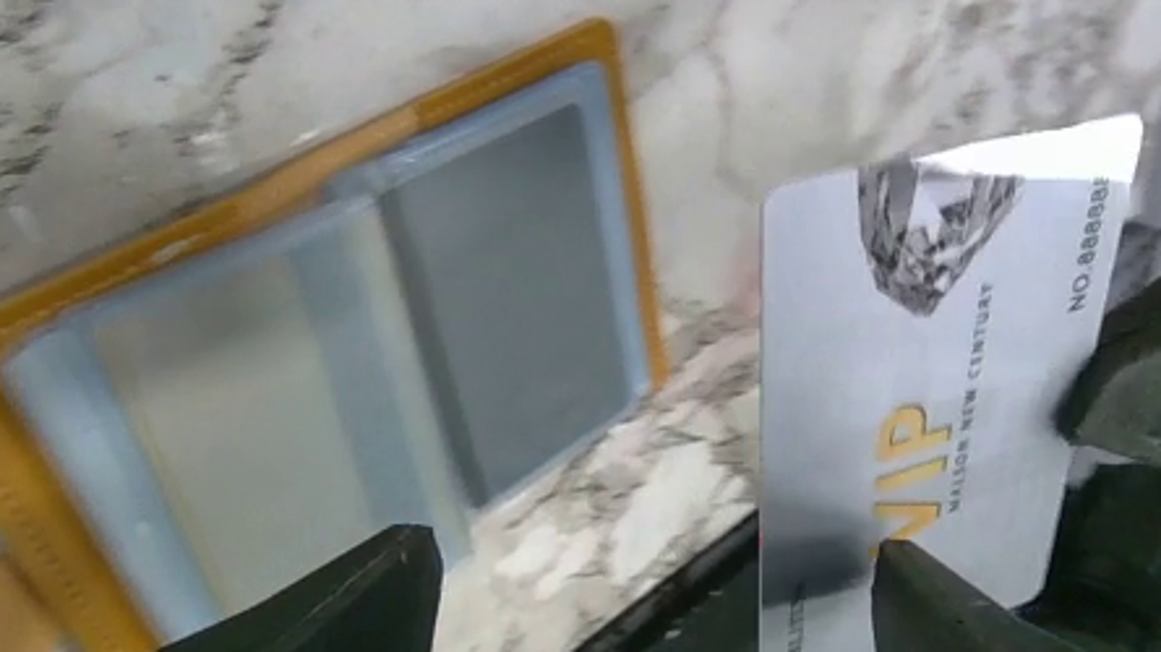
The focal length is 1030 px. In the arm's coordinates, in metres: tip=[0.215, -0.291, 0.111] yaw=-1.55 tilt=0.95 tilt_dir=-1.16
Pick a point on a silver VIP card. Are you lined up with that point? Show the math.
Silver VIP card: at (932, 285)
Spot straight below the gripper: (304, 392)
Error right in the picture ≈ 0.023 m
Error up in the picture ≈ 0.043 m
Picture right, in the arm's axes = (cos(yaw), sin(yaw)) = (cos(-1.55), sin(-1.55)) = (0.021, -1.000)
Picture up, in the arm's axes = (-sin(yaw), cos(yaw)) = (1.000, 0.021)
Move = error right × picture right + error up × picture up = 0.023 × (0.021, -1.000) + 0.043 × (1.000, 0.021) = (0.043, -0.022) m
Target = tip + move = (0.215, -0.291) + (0.043, -0.022) = (0.258, -0.313) m
Length of the move = √(0.043² + (-0.022)²) = 0.048 m
Lined up (within 0.02 m)? 0.048 ≥ 0.02, so no
